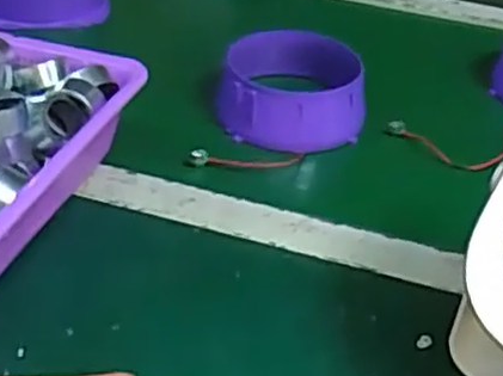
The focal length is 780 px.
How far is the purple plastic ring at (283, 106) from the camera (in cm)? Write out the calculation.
Opposite edges: (214, 96), (364, 95)
True size ≈ 12.7 cm
Apparent size = √((364 − 214)² + (96 − 95)²) = 150 px
Distance = focal length × true size / apparent size = 780 × 12.7 / 150 = 66.0 cm
